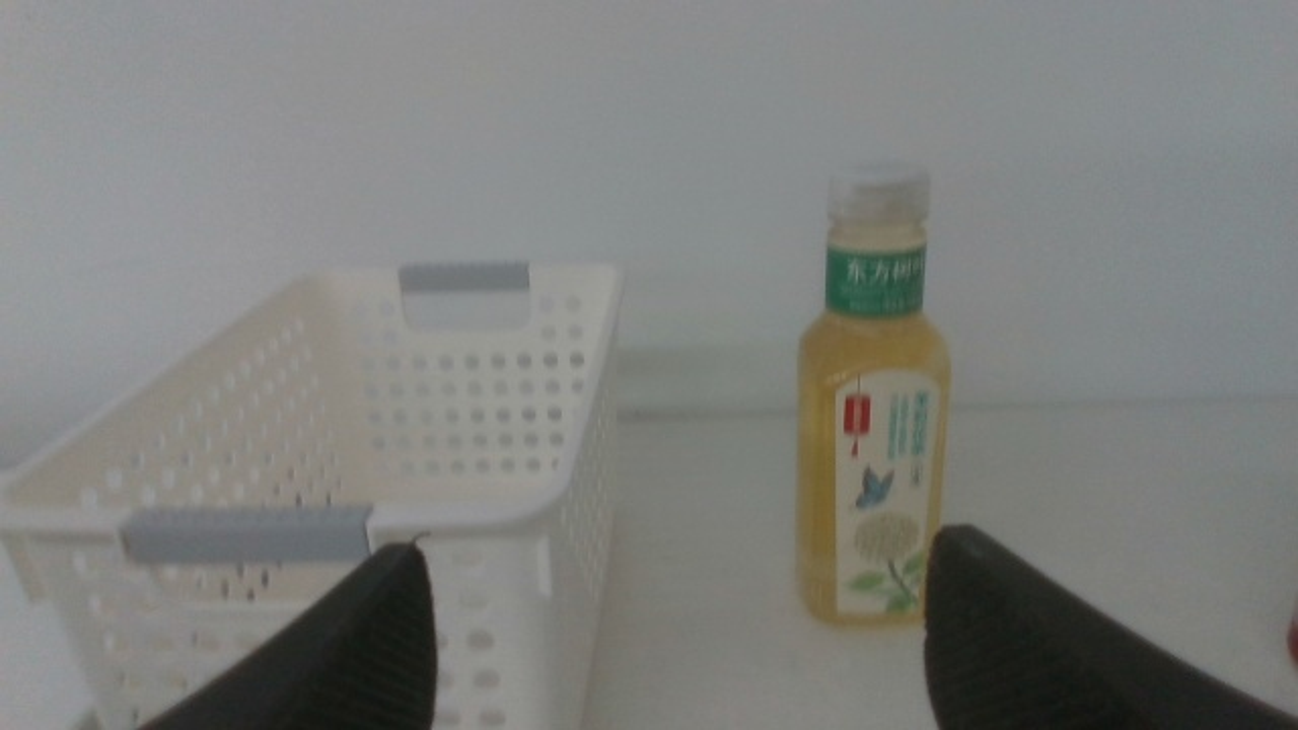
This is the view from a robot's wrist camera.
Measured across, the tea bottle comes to 61mm.
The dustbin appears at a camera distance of 521mm.
